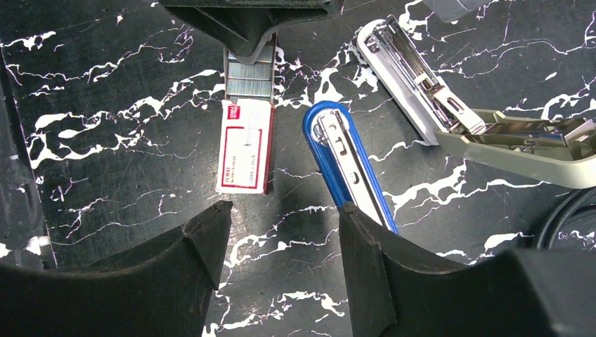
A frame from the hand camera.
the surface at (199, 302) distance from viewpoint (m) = 0.10
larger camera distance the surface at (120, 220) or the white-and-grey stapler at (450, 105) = surface at (120, 220)
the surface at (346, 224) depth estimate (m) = 0.12
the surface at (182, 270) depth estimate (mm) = 87
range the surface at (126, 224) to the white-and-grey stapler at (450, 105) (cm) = 25
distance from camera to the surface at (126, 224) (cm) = 24
